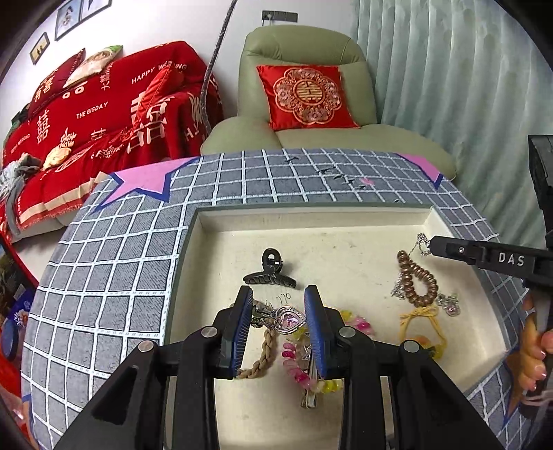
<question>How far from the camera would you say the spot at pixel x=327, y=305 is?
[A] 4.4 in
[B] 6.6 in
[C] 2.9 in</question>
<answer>[B] 6.6 in</answer>
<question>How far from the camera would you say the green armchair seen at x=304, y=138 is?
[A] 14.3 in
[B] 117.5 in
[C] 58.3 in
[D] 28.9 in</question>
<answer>[D] 28.9 in</answer>
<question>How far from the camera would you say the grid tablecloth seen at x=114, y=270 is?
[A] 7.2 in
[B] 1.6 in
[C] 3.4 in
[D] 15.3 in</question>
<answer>[A] 7.2 in</answer>
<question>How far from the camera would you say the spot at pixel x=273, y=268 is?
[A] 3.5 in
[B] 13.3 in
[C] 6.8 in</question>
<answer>[C] 6.8 in</answer>
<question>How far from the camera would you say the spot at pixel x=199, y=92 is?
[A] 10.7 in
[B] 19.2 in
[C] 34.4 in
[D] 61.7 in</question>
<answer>[C] 34.4 in</answer>
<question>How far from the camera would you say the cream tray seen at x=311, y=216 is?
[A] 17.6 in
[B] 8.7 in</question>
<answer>[B] 8.7 in</answer>
